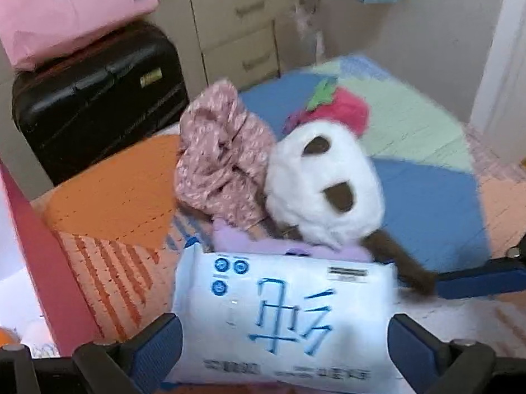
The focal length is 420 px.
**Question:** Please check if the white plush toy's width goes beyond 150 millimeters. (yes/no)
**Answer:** No.

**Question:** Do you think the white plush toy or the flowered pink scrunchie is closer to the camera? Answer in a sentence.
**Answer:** Between the white plush toy and the flowered pink scrunchie, the one that comes first in depth is the white plush toy.

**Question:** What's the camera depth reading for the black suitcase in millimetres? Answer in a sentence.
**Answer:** The distance between the lens and the black suitcase is 723 millimeters.

